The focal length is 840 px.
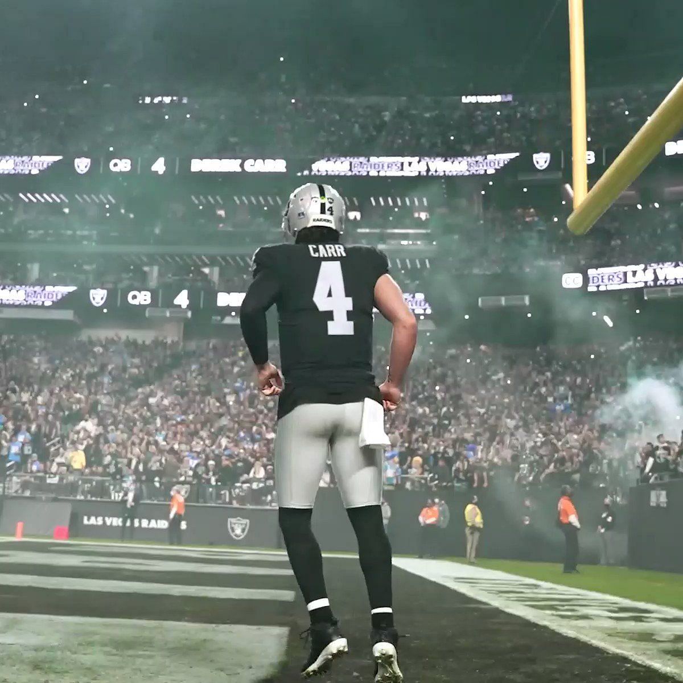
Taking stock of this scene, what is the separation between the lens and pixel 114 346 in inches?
1208

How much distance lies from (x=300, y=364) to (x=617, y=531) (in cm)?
1662

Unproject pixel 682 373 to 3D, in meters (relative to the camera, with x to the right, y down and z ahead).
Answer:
(10.27, 0.95, 25.14)

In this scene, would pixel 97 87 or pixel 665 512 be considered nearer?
pixel 665 512

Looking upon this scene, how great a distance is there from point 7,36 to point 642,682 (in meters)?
39.7

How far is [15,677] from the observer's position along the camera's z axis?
2.86m

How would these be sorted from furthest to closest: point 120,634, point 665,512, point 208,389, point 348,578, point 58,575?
point 208,389 > point 665,512 > point 348,578 > point 58,575 > point 120,634

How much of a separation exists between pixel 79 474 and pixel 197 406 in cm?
582

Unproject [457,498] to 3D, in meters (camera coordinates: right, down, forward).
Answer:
(2.70, 3.67, 19.48)

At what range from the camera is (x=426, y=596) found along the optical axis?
7355 mm

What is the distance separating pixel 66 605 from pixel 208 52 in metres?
38.2

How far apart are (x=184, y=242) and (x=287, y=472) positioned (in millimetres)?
31423

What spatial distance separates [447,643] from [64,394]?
24.1m

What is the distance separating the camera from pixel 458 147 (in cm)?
3406

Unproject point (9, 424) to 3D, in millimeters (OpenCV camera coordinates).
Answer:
(-9688, 2432, 24359)

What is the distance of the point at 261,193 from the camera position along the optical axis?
35.2 m

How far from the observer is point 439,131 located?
34.9 meters

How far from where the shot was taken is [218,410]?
26.2m

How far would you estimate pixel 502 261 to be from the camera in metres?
31.8

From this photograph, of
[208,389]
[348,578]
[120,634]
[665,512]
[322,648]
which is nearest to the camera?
[322,648]

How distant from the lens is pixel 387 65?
1603 inches

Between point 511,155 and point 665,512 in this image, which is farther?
point 511,155
